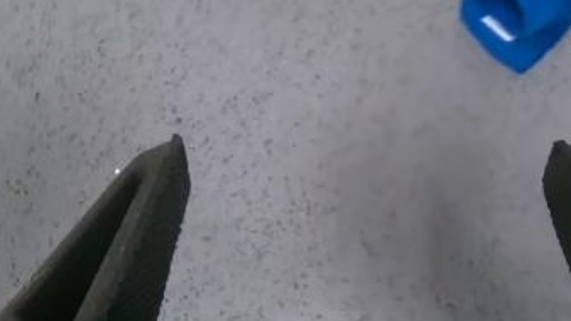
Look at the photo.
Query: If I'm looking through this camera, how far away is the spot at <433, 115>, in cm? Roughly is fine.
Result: Its depth is about 37 cm.
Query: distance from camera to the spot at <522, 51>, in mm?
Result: Around 371 mm.
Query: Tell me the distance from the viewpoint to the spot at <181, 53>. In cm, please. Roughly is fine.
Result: Approximately 41 cm.
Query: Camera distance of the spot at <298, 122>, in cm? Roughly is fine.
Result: I'd estimate 38 cm.
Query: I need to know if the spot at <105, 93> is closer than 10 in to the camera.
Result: nope
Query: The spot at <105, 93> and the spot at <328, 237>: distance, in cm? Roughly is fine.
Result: About 19 cm, straight-line.
